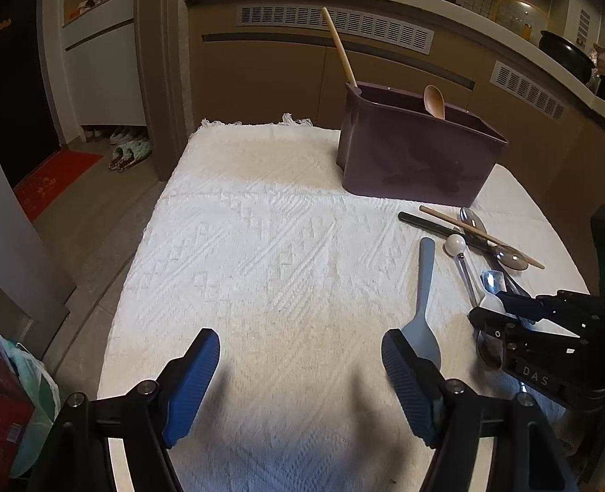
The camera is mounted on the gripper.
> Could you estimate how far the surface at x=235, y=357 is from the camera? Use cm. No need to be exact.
It's roughly 16 centimetres from the lens.
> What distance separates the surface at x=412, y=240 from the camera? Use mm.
Around 250 millimetres.
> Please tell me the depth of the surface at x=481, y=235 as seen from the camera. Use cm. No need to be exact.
The surface at x=481, y=235 sits about 25 centimetres away.
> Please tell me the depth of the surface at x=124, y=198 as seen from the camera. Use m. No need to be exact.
1.03 metres from the camera.
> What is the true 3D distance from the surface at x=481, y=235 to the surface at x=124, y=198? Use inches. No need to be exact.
Just about 51 inches.
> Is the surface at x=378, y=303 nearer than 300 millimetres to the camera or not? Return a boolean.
true
